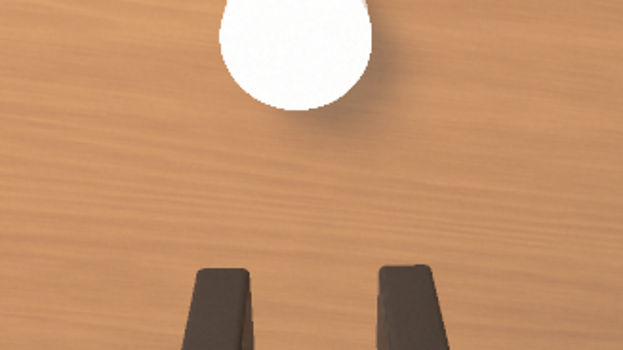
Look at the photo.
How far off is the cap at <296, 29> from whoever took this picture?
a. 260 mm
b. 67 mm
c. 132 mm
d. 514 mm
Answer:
a. 260 mm
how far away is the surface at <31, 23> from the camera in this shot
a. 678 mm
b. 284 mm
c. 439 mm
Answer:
b. 284 mm
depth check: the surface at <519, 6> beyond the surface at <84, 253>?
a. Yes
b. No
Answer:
b. No
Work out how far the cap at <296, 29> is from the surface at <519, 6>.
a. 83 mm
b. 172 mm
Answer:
a. 83 mm
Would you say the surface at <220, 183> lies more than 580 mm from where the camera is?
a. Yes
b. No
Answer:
b. No
